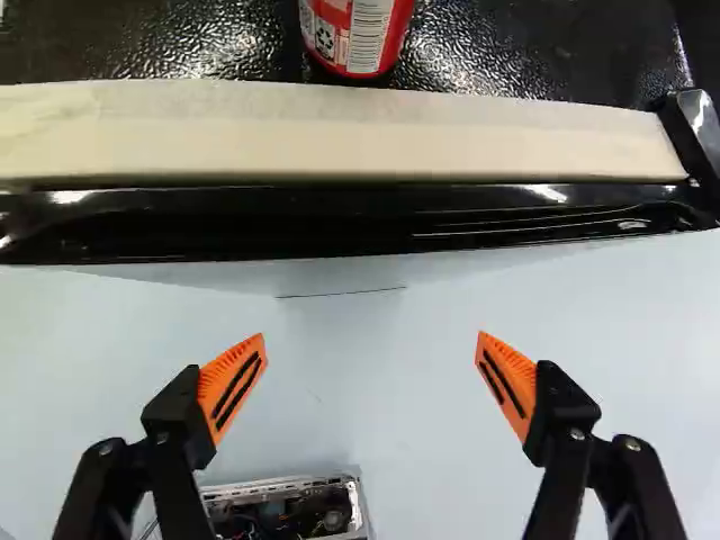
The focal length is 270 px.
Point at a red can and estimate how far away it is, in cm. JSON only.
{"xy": [357, 34], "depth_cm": 12.6}
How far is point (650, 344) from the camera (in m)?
1.153
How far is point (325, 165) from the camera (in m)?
0.142
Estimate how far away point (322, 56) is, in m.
0.139
